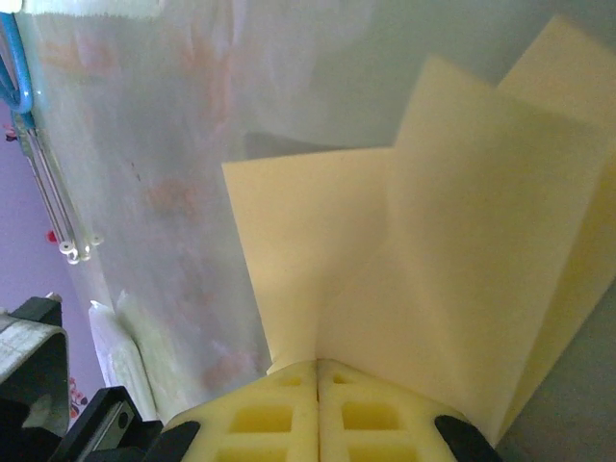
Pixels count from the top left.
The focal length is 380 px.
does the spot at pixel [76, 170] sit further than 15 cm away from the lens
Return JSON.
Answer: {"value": true}
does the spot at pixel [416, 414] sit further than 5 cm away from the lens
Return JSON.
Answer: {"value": true}
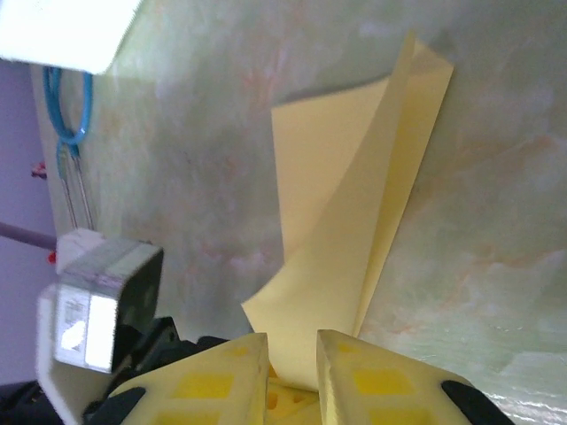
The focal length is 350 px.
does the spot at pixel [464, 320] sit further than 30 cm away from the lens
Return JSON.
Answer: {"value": false}
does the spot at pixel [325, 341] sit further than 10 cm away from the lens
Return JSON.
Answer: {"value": false}
